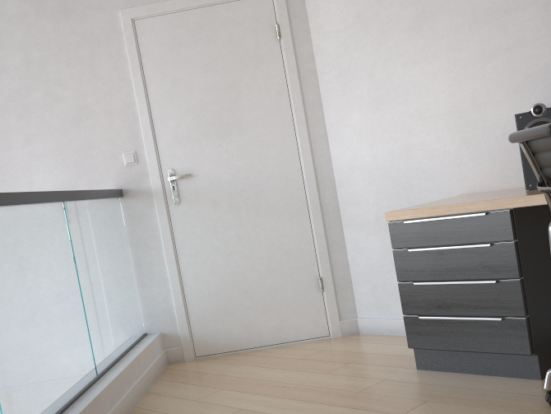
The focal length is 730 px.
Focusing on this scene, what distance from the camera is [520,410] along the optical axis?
261 cm

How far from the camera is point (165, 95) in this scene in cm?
437

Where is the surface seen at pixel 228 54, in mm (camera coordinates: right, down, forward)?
(-278, -893, 4341)

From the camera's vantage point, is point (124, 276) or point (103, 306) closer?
point (103, 306)

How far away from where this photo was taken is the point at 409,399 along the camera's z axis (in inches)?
116

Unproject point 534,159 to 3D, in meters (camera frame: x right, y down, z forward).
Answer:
(0.92, -0.17, 2.60)

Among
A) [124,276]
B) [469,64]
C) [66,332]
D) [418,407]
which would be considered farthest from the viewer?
[124,276]

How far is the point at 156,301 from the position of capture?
14.5 ft

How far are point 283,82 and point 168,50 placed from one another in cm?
71

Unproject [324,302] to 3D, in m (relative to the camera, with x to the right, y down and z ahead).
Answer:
(0.30, 0.58, 4.40)

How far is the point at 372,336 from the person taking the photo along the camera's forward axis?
4.22 meters

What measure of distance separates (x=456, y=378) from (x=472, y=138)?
3.93ft

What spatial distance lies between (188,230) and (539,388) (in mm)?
2280

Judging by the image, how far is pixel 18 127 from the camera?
4419 mm

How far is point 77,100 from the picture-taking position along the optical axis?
4398mm

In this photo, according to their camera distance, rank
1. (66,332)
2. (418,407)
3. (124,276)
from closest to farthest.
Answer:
(418,407), (66,332), (124,276)

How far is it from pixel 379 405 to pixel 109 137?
7.78ft

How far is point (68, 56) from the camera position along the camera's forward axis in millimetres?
4392

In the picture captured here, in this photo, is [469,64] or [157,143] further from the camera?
[157,143]

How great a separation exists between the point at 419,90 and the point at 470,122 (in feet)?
1.14

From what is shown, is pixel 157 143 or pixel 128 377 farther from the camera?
pixel 157 143

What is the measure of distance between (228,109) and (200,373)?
1.55m

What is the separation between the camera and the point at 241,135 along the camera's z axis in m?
4.35
